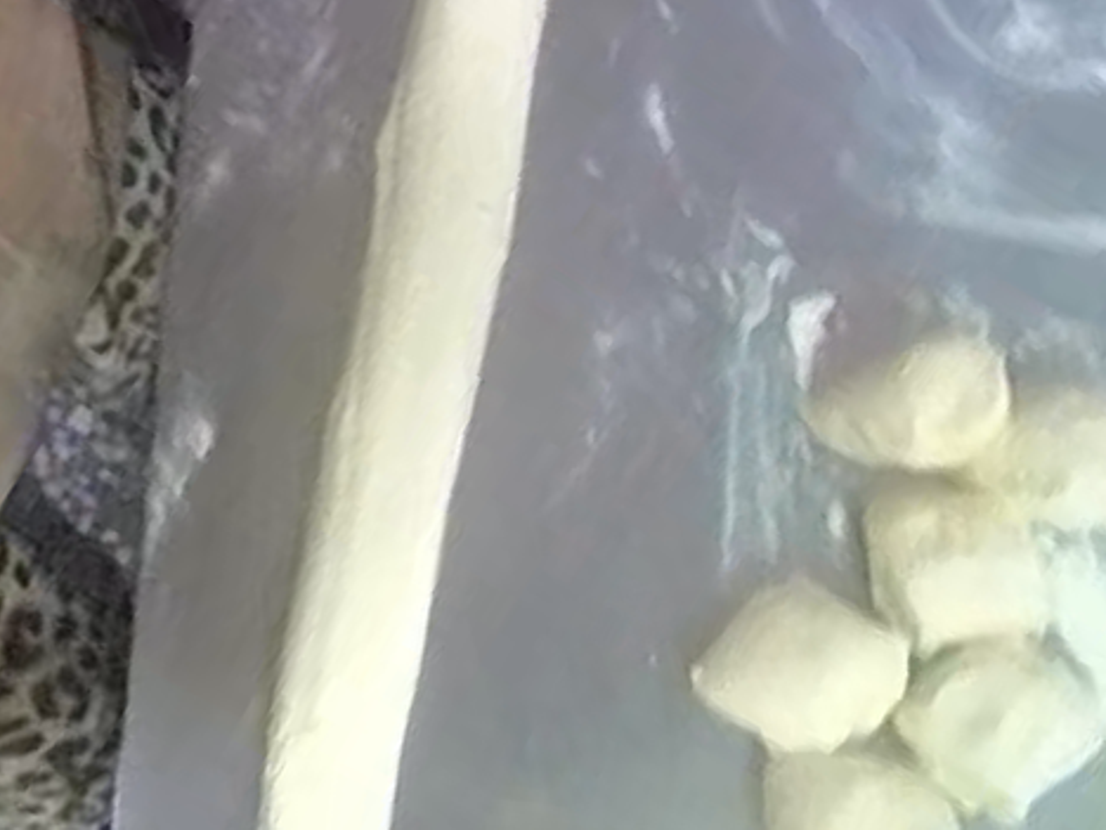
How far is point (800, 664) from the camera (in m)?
0.420
